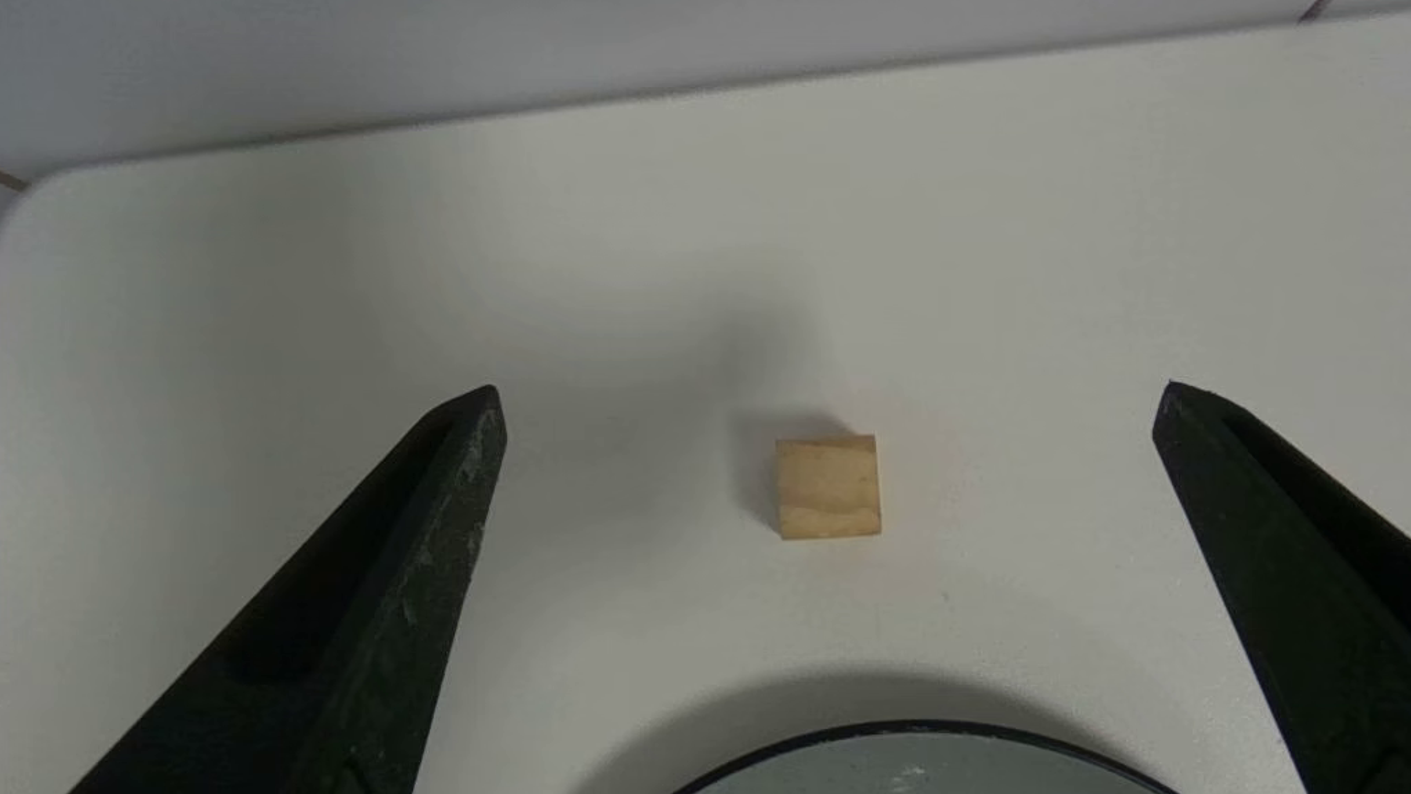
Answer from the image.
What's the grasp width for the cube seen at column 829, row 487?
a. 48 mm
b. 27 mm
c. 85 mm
b. 27 mm
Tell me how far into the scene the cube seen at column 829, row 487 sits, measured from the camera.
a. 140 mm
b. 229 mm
b. 229 mm
